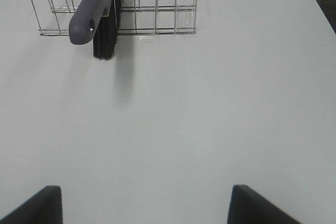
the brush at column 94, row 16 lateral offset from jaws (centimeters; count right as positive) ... -6
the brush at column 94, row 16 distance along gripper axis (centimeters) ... 30
